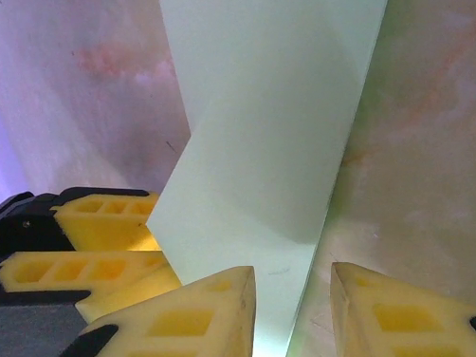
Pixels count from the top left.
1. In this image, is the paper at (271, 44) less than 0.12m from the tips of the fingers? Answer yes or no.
Yes
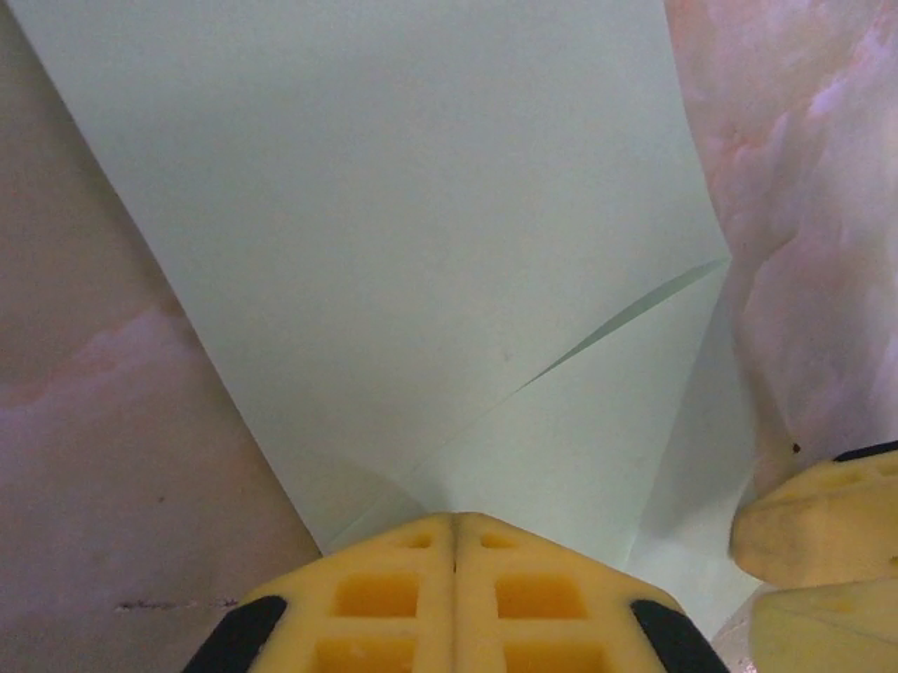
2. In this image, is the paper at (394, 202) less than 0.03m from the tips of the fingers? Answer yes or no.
No
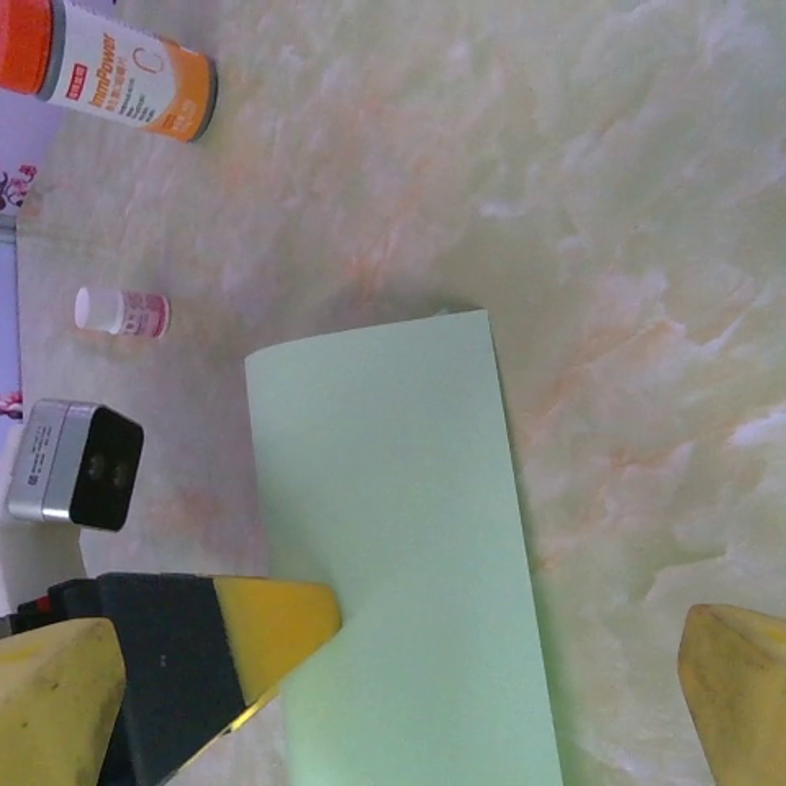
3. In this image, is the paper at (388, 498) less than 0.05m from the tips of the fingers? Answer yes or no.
No
